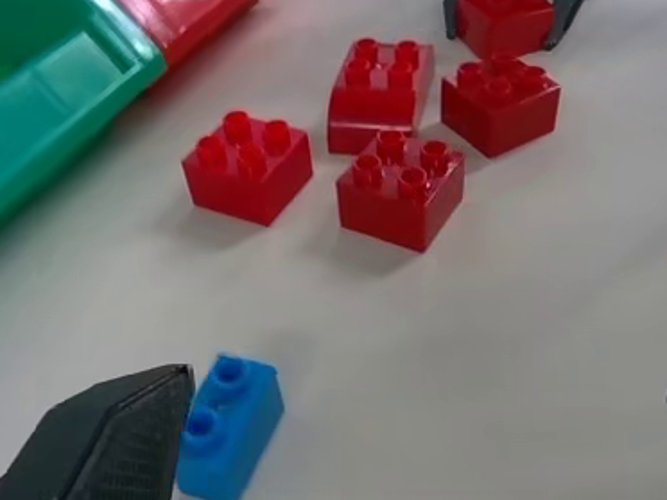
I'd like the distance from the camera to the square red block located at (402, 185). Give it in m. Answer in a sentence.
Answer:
Seen from the camera, the square red block located at (402, 185) lies at a depth of 0.221 m.
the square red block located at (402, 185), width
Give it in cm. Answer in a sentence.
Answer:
The span of the square red block located at (402, 185) from edge to edge is 3.9 cm.
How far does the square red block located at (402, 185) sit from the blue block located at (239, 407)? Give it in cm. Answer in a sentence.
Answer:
Measured in 3D, the distance from the blue block located at (239, 407) to the square red block located at (402, 185) is 9.1 cm.
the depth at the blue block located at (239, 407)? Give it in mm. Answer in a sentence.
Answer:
The estimated depth of the blue block located at (239, 407) from the camera is 174 mm.
